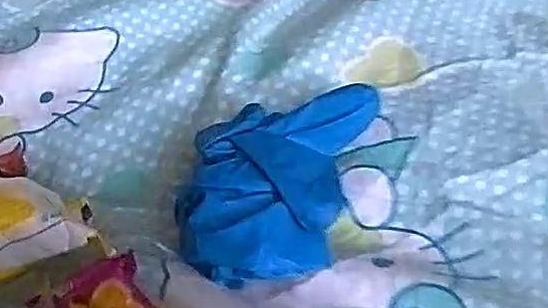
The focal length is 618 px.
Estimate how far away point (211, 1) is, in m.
0.30
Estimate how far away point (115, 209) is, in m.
0.22
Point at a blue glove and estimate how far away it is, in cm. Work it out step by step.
Pixel: (271, 184)
Opposite edges: (195, 153), (347, 202)
Apparent size = √((347 - 195)² + (202 - 153)²) = 160 px
Actual size ≈ 5.2 cm
Distance = focal length × actual size / apparent size = 618 × 5.2 / 160 = 20.1 cm
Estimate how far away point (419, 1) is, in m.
0.27
